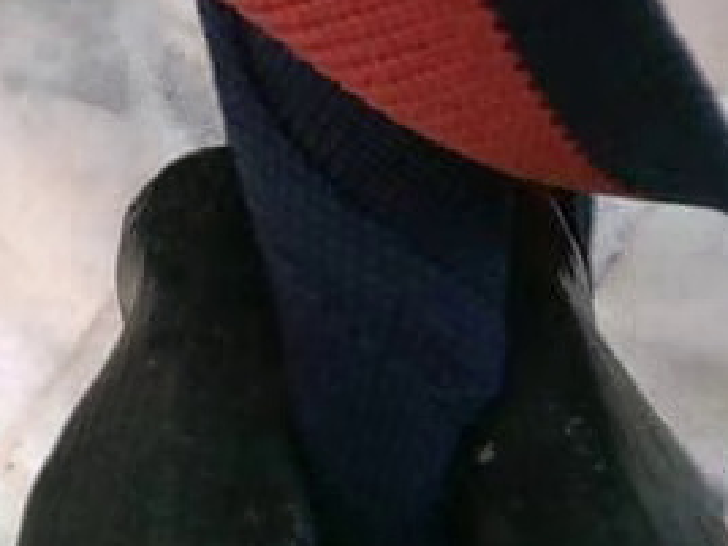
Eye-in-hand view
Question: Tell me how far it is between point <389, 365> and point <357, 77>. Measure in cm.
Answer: 1.6 centimeters

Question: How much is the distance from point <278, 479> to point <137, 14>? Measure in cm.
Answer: 81.4 centimeters

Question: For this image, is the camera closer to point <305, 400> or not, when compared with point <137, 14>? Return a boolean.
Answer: true

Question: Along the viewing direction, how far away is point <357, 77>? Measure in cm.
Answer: 5.8 centimeters

